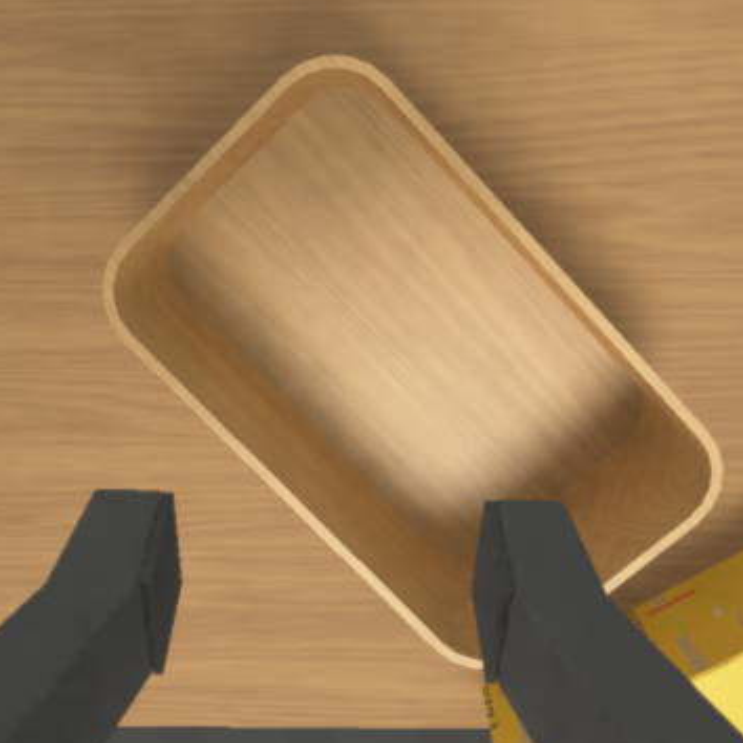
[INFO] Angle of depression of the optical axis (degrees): 76°
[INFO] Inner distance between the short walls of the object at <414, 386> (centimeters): 13.5 centimeters
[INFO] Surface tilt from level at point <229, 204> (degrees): 0°
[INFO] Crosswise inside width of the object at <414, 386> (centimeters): 7.9 centimeters
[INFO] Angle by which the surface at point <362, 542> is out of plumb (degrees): 0°
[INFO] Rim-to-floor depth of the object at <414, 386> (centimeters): 5.7 centimeters
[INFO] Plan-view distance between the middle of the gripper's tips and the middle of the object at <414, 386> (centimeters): 1.6 centimeters
